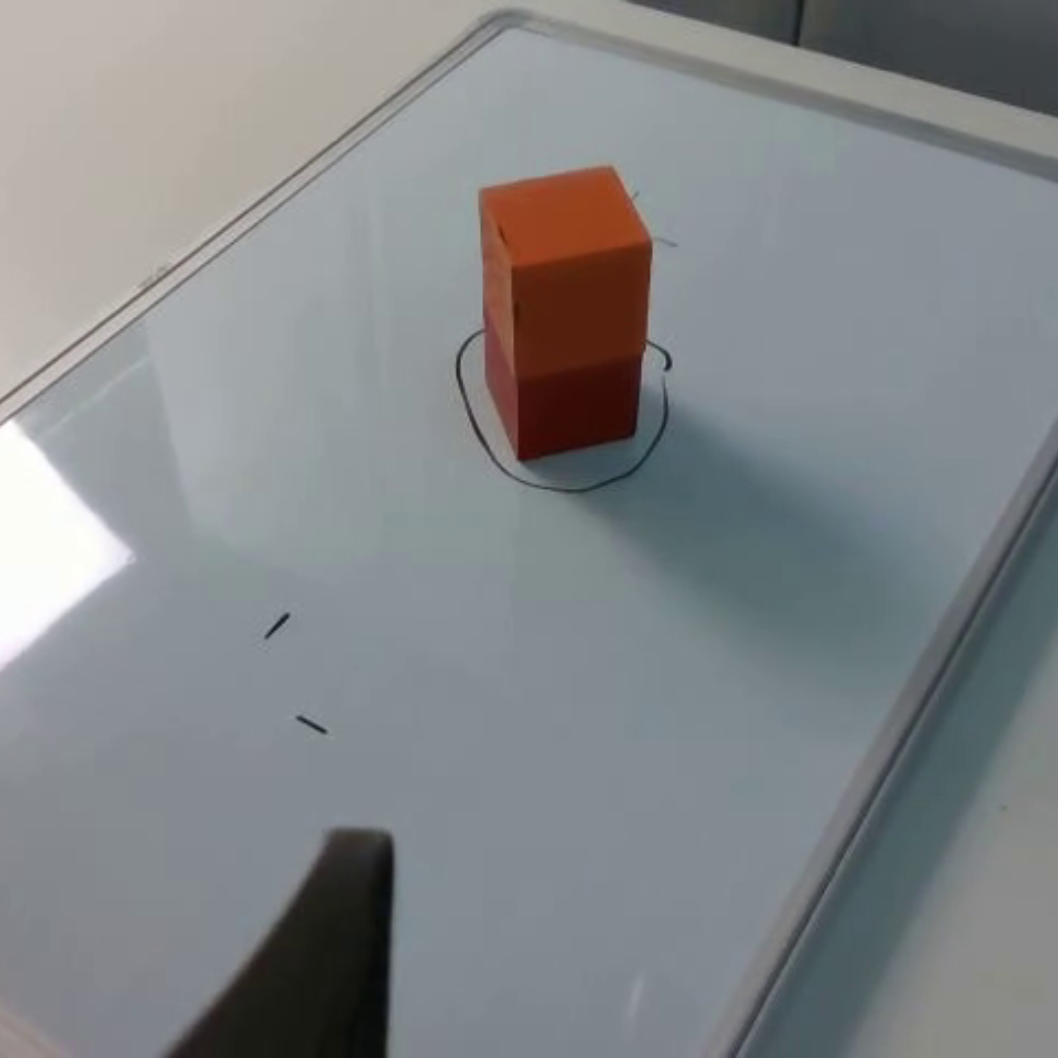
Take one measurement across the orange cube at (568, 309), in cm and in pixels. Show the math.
Actual size ≈ 10.4 cm
Edges: (563, 174), (574, 449)
Size in pixels = sqrt((574 - 563)^2 + (449 - 174)^2) = 275 px
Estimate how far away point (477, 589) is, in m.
0.49
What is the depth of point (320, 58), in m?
0.76
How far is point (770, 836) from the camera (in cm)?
42.2
